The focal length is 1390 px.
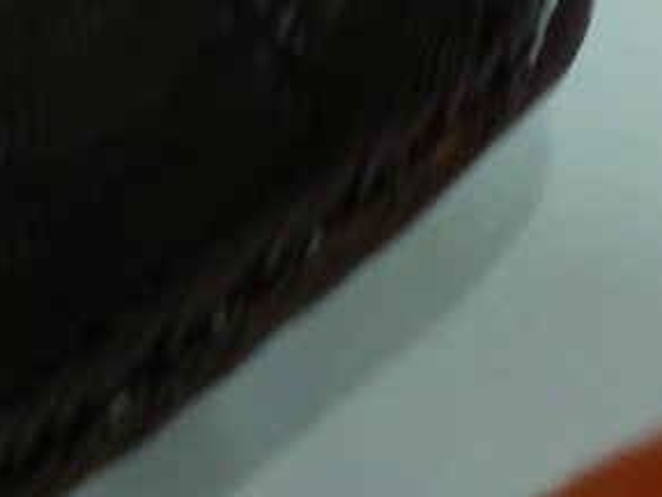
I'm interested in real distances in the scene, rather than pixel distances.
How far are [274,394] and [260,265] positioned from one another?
10.8 cm

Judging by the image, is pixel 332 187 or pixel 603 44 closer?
pixel 332 187

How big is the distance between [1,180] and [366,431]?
105 mm

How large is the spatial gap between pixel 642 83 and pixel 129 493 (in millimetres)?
189

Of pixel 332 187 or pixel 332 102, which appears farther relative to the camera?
pixel 332 102

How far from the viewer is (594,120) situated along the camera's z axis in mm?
390

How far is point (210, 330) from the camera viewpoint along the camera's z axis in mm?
224

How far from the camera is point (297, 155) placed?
1.128ft

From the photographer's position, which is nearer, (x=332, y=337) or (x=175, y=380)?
(x=175, y=380)

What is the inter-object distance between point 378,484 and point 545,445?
0.045 meters

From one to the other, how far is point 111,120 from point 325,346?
75mm

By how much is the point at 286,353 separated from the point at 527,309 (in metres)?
0.066

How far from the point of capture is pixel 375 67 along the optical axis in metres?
0.324

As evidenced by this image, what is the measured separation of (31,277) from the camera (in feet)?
1.029

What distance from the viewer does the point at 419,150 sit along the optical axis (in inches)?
9.59

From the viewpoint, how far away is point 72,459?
21.2 centimetres

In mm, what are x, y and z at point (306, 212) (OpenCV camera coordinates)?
(-4, -6, 233)

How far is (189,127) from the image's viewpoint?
338 millimetres

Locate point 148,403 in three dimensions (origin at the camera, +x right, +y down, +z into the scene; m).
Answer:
(-0.029, 0.024, 0.218)

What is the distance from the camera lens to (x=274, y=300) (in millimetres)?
229

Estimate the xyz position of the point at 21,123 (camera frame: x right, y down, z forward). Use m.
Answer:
(-0.073, -0.030, 0.326)
